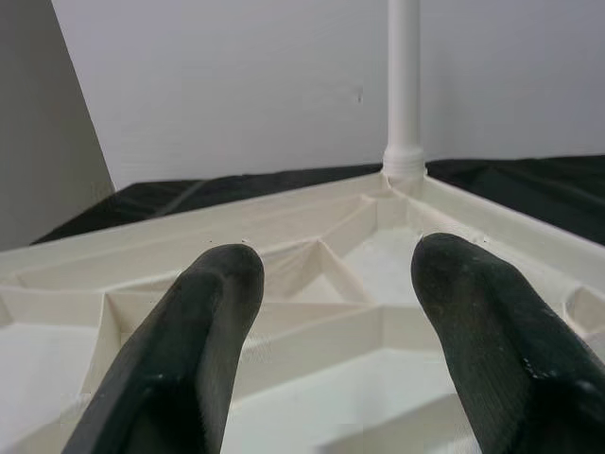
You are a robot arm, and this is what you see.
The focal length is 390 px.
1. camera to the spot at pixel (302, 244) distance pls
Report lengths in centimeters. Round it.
Close to 30 centimeters.
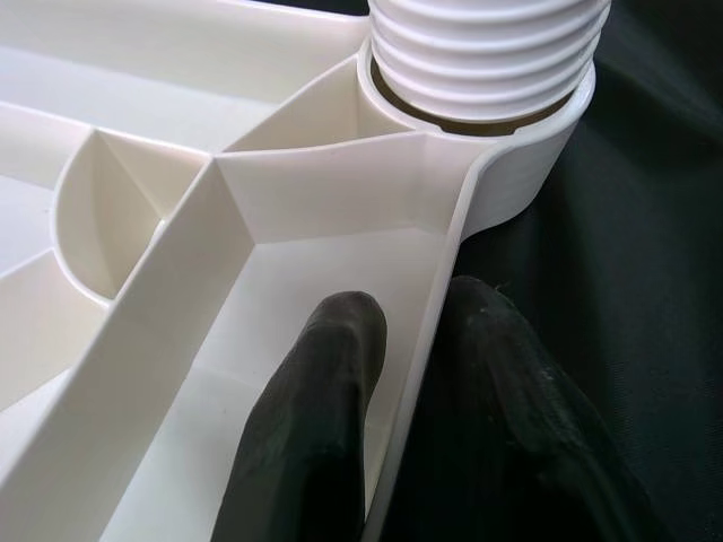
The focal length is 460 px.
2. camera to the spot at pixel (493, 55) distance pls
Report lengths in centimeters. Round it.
Close to 9 centimeters.
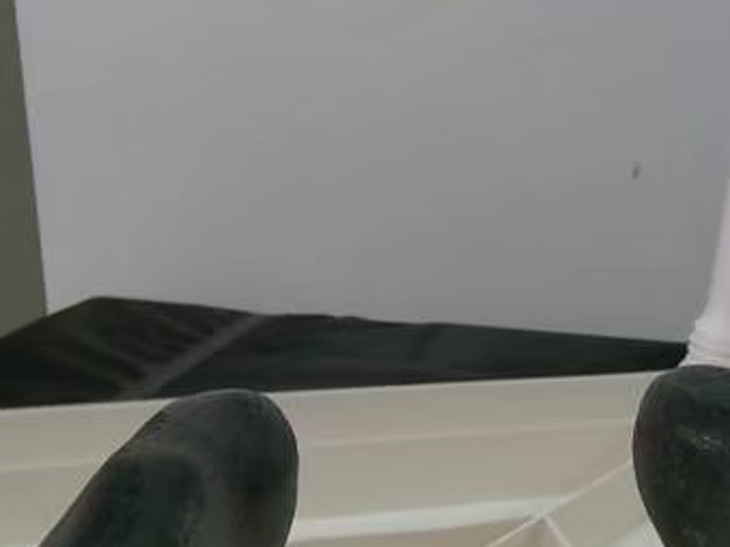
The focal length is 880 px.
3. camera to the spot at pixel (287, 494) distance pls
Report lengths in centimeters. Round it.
Close to 10 centimeters.
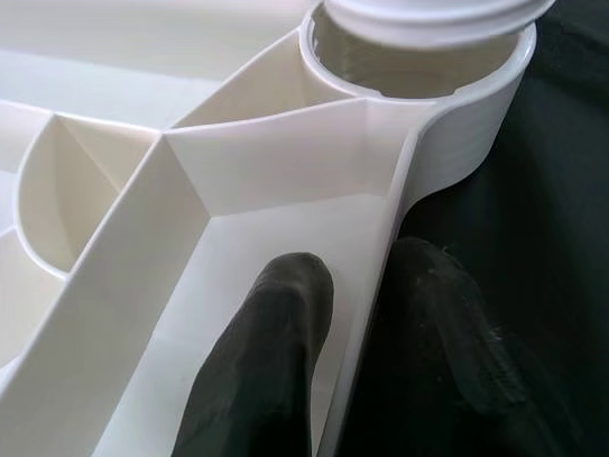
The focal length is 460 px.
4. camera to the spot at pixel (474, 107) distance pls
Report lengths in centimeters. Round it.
Close to 10 centimeters.
